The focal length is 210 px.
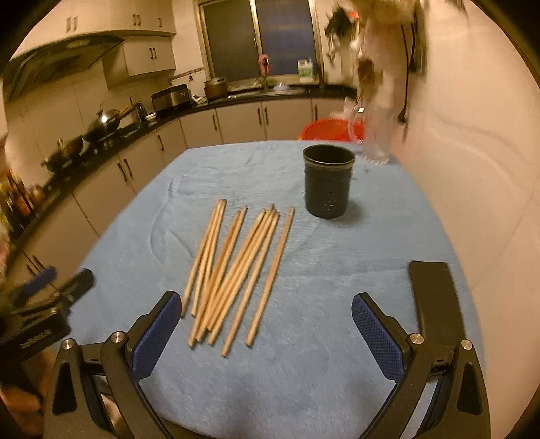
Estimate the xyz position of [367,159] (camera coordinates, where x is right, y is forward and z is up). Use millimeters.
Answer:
(270, 475, 196)

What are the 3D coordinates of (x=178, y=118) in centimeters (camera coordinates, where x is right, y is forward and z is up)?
(-73.0, 144.2, 96.6)

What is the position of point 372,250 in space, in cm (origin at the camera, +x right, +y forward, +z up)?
(15.3, 26.8, -2.3)

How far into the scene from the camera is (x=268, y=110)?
1.34m

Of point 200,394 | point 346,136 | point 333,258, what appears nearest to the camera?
point 200,394

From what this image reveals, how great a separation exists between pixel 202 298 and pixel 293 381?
143 mm

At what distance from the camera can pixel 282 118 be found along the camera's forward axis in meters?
1.36

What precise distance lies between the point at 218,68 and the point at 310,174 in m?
2.15

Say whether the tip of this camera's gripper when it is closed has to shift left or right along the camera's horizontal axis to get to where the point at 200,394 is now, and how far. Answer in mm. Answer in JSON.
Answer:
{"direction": "left", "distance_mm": 66}

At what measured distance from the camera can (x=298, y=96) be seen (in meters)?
1.23

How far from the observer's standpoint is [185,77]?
160.0cm

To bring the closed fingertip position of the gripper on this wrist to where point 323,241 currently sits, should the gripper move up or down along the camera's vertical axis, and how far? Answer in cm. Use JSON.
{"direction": "up", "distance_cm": 2.4}

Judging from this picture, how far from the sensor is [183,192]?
0.45 meters

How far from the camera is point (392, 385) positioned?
135 mm

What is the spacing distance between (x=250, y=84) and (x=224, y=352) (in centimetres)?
221.4

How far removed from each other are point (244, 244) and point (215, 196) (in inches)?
6.47

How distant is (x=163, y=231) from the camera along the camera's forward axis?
0.35 m

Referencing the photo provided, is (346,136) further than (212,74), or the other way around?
(212,74)

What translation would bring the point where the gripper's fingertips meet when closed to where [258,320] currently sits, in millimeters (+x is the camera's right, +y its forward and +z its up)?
(-9, 82, -58)

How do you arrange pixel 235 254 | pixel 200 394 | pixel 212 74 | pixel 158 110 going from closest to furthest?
pixel 200 394 → pixel 235 254 → pixel 158 110 → pixel 212 74

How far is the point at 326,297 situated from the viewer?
0.746 ft

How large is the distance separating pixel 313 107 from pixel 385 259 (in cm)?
138.8

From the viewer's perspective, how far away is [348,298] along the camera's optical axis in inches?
8.73

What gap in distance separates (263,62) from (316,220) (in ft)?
5.53

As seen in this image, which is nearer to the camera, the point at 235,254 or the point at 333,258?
the point at 333,258

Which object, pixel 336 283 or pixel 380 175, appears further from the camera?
pixel 380 175

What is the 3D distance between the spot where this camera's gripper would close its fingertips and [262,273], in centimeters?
13.5
